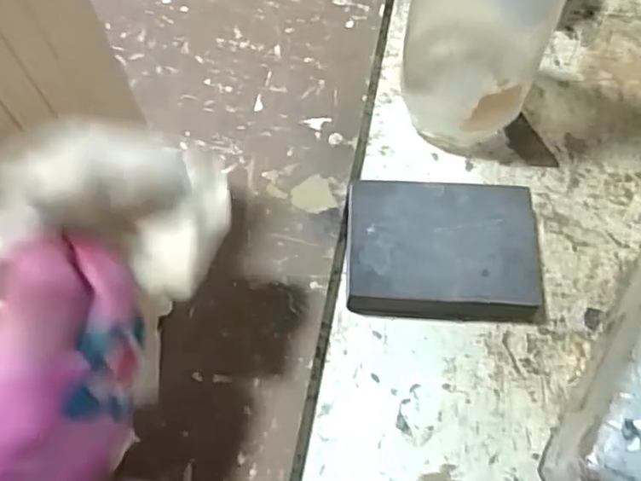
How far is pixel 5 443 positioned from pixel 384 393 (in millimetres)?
192

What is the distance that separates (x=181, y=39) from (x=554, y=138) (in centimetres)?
24.4

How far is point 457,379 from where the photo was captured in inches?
12.98

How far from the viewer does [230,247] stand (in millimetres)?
342

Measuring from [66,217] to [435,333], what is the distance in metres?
0.20

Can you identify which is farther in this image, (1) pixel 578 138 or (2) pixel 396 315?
(1) pixel 578 138

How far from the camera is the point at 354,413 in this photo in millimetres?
322

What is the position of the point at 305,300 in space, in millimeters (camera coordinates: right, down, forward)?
(-8, 32, 330)

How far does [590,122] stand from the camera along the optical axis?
0.40 meters

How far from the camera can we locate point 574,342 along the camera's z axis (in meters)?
0.34

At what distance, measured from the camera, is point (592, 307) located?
1.137ft

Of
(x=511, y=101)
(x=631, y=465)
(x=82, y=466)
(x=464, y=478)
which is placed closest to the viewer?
(x=82, y=466)

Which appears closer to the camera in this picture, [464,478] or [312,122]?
[464,478]

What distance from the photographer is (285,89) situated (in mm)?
387

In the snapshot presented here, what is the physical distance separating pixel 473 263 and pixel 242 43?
203 mm

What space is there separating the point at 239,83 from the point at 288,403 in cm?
19.8

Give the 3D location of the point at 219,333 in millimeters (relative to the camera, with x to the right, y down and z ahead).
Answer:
(-52, 48, 322)

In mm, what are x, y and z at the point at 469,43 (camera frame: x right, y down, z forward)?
(91, -120, 383)

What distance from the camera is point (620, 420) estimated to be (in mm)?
260

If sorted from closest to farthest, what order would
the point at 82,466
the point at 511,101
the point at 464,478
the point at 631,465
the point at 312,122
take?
the point at 82,466, the point at 631,465, the point at 464,478, the point at 511,101, the point at 312,122

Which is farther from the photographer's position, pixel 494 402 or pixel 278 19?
pixel 278 19

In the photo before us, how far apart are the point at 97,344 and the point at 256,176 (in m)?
0.18

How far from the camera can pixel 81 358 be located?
0.19 meters
